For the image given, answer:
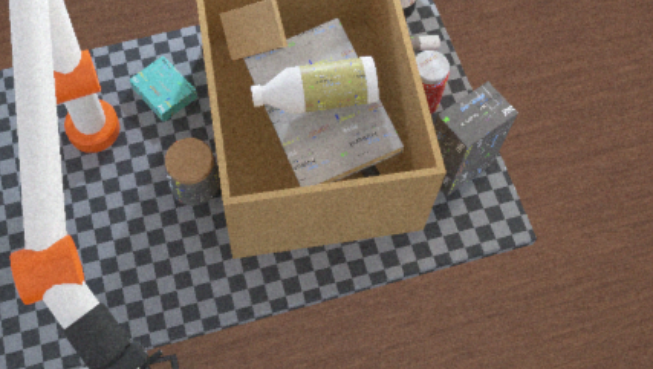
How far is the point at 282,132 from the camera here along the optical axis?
1261mm

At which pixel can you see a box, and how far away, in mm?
(162,88), 1404 mm

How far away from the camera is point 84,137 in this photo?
4.448 feet

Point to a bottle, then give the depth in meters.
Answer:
[320, 86], 1.202 meters

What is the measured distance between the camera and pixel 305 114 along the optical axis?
1268 millimetres

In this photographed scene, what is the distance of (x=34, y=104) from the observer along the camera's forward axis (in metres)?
1.047

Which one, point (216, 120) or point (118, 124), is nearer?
point (216, 120)

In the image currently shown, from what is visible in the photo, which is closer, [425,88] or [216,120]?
[216,120]

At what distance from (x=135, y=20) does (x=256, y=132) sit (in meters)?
1.355

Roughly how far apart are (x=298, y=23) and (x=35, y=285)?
2.208 feet

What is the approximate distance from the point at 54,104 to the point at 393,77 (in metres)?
0.536

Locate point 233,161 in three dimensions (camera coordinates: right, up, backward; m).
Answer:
(-0.152, 0.038, -1.385)

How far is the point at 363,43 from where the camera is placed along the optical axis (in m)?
1.485

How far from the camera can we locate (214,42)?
1.464 m

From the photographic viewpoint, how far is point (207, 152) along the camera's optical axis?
128.7 cm

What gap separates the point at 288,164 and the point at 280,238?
158 millimetres

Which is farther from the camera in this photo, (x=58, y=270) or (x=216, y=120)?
(x=216, y=120)

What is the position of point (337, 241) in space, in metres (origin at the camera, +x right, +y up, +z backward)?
(0.016, -0.086, -1.332)

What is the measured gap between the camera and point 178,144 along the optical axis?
4.231ft
